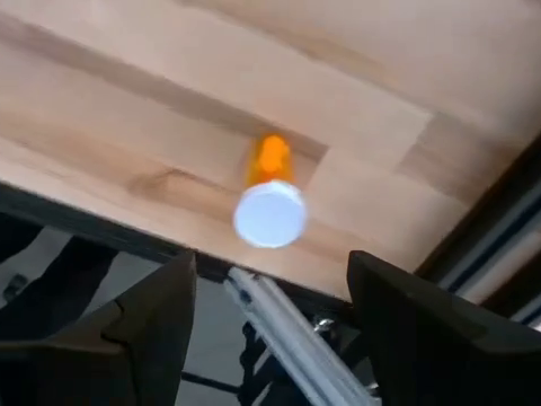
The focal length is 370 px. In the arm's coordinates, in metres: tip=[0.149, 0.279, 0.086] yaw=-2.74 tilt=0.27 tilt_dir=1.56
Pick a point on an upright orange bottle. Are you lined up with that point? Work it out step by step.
Upright orange bottle: pixel (268, 197)
Going straight down, the gripper lands at: (281, 201)
Error right in the image ≈ -0.005 m
Error up in the image ≈ 0.001 m
Image right, in the arm's axes = (cos(yaw), sin(yaw)) = (cos(-2.74), sin(-2.74)) = (-0.920, -0.391)
Image up, in the arm's axes = (-sin(yaw), cos(yaw)) = (0.391, -0.920)
Move = error right * image right + error up * image up = -0.005 * (-0.920, -0.391) + 0.001 * (0.391, -0.920) = (0.005, 0.001) m
Target = tip + move = (0.149, 0.279) + (0.005, 0.001) = (0.154, 0.280) m
Length of the move = sqrt(0.005^2 + 0.001^2) = 0.005 m
Lined up (within 0.02 m)? 0.005 < 0.02, so yes
